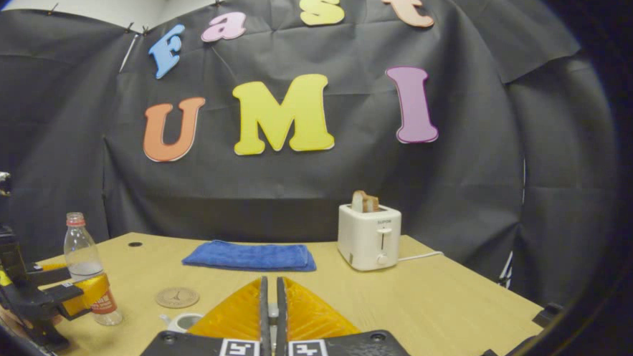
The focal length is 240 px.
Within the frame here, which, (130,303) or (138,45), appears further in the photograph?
(138,45)

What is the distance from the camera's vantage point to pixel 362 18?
30.25 inches

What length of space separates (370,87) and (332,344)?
0.832 m

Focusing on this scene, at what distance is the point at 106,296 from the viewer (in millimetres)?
188

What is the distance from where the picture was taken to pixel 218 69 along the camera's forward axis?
85.5 centimetres

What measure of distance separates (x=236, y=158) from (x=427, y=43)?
3.019 feet

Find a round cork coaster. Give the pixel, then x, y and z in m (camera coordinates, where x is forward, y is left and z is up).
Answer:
(177, 296), at (0.354, 0.274, -0.287)

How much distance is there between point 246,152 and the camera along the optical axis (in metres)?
0.813

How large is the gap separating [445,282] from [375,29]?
1011mm

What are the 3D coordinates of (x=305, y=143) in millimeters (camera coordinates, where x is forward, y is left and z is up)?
(786, 37, 134)

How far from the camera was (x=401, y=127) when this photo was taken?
714 millimetres

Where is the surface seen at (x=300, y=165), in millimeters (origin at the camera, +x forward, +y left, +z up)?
(785, 55, 50)

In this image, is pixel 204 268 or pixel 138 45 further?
pixel 138 45

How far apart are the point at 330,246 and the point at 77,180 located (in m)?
1.193

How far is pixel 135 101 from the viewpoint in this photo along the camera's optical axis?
0.873 metres

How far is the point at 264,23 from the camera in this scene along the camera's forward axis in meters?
0.845

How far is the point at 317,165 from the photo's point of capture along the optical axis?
0.778 meters

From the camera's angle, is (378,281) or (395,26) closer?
(378,281)
